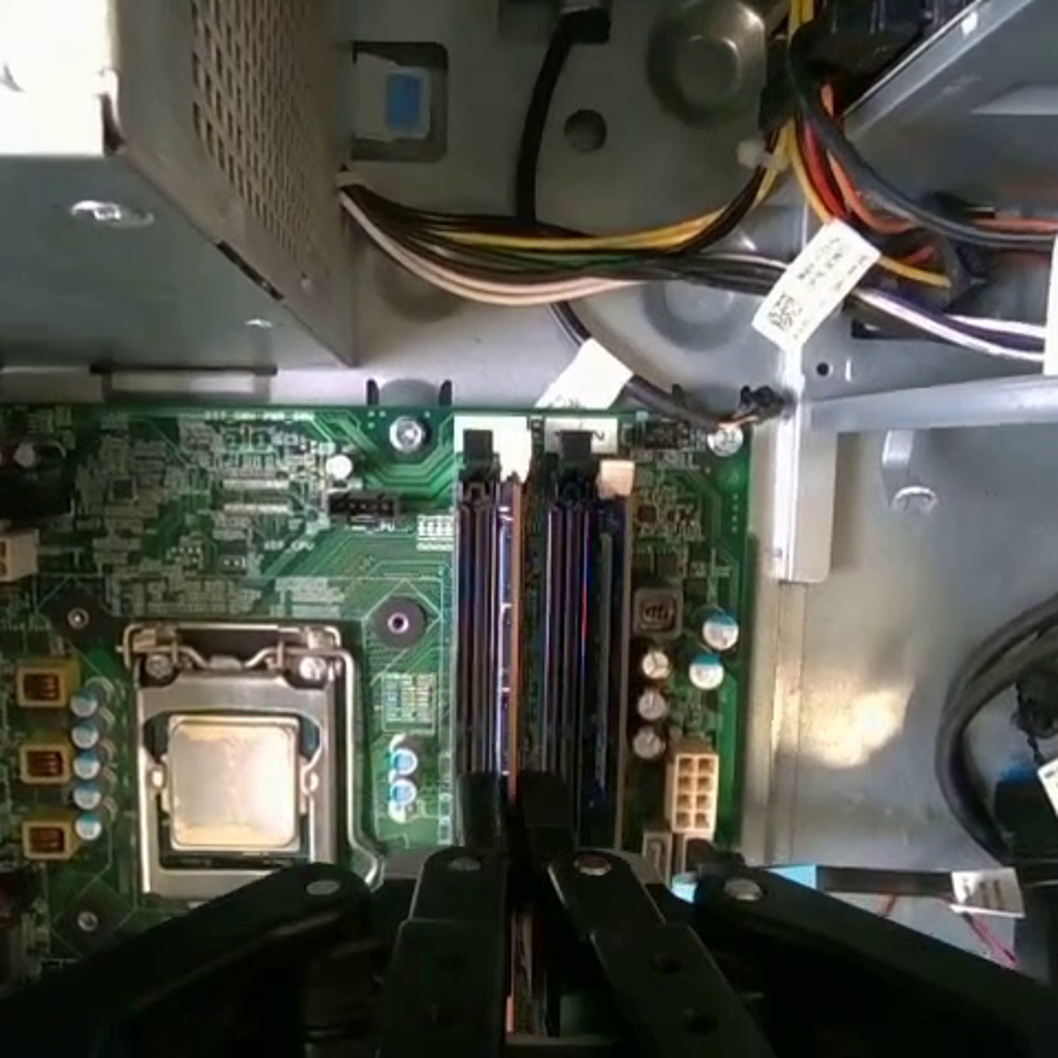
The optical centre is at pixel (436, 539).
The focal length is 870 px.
1. Relative to the camera, what is the 3D location of the square silver processor? Give three values in cm along the axes x right, y down, z forward.
-4.8, 5.3, 20.2
2. Please provide the camera-relative position of the CPU socket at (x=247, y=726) as an (x, y, z) triple in cm, using the convention x right, y down, z forward.
-4.4, 4.3, 20.1
